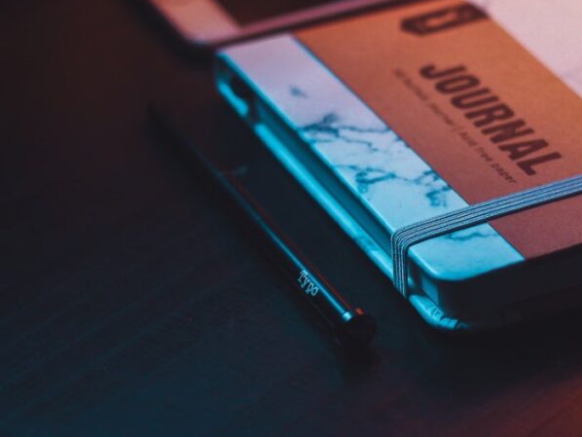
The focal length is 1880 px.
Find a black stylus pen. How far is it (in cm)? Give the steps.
Location: (272, 239)
Edge pixels: (148, 106), (367, 344)
Size in the image = √((367 − 148)² + (344 − 106)²) = 323 px
True size ≈ 8.0 cm
Depth = focal length × true size / size in the image = 1880 × 8.0 / 323 = 46.6 cm
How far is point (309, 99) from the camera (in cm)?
49.1
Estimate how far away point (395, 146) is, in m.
0.476
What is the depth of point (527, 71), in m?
0.501
